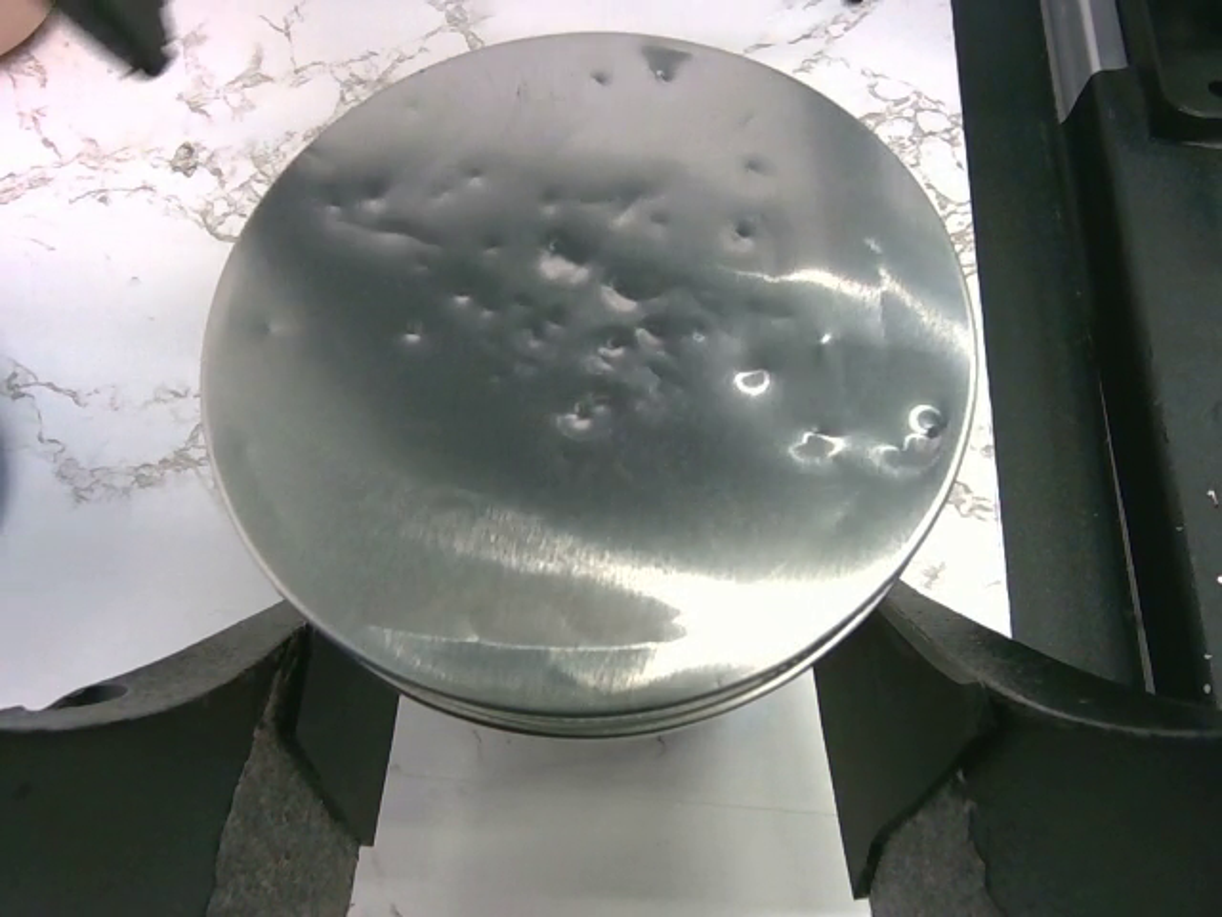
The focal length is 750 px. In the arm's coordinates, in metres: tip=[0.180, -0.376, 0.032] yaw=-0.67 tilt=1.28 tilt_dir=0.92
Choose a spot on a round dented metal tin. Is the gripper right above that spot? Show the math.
Round dented metal tin: pixel (592, 344)
Going straight down, the gripper lands at: (613, 555)
Gap right in the image ~ 0.005 m (measured parallel to the ground, though from here the point appears left of the landing spot)
Gap up in the image ~ 0.000 m
Image right, in the arm's axes = (cos(yaw), sin(yaw)) = (cos(-0.67), sin(-0.67)) = (0.784, -0.621)
Image up, in the arm's axes = (-sin(yaw), cos(yaw)) = (0.621, 0.784)
Move = gap right * image right + gap up * image up = 0.005 * (0.784, -0.621) + 0.000 * (0.621, 0.784) = (0.004, -0.003) m
Target = tip + move = (0.180, -0.376) + (0.004, -0.003) = (0.184, -0.379) m
Length of the move = sqrt(0.004**2 + (-0.003)**2) = 0.005 m
Lined up (within 0.02 m)? 0.005 < 0.02, so yes
